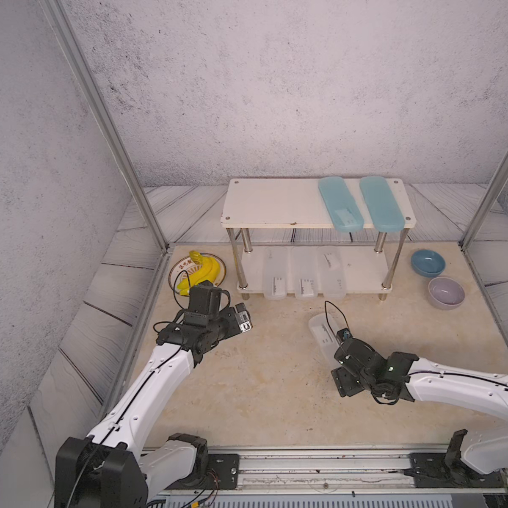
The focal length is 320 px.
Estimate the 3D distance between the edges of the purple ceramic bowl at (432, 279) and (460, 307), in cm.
11.6
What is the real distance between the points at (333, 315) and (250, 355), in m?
0.290
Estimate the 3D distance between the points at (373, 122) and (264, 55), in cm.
34.5
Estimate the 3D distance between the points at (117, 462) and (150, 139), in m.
0.867
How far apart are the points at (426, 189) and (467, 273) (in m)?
0.339
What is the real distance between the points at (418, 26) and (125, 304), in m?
1.114
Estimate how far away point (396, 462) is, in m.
0.766
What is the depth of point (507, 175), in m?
1.019
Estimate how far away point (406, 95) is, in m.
0.870
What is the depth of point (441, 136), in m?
0.953
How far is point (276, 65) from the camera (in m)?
0.814
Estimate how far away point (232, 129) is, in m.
0.941
